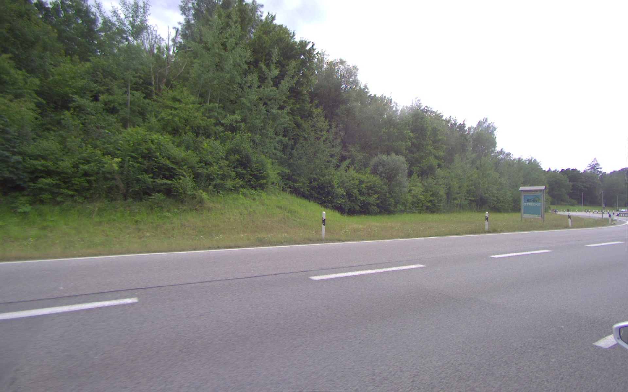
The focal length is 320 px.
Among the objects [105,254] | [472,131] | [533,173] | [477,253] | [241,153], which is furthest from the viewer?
[533,173]

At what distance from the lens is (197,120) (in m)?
17.5

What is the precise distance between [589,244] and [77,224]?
1793 cm

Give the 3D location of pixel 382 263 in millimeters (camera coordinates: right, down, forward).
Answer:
(1495, 1406, 7240)

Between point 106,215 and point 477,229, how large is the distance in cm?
1658

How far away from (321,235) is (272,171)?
9.70m

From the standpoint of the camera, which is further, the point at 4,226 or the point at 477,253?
the point at 4,226

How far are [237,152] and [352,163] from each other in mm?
17765

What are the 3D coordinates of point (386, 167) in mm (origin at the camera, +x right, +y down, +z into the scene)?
(7417, -3155, 34130)

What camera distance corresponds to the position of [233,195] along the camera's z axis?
16.5 m

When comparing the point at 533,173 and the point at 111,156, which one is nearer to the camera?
the point at 111,156

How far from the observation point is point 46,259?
7040mm

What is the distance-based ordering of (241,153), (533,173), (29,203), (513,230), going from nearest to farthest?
(29,203), (513,230), (241,153), (533,173)

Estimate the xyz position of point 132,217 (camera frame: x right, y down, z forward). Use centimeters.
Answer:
(-714, 72, 1248)

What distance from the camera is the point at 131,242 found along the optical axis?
1052cm

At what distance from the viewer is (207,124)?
18.7 metres

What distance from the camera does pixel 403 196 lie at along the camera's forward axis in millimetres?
37207

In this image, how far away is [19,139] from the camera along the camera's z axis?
12.0 meters

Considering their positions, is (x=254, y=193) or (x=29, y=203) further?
(x=254, y=193)

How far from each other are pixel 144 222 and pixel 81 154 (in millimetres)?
3662

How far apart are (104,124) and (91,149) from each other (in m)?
1.83

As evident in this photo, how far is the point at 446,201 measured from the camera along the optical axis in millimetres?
44012

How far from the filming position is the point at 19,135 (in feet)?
38.9
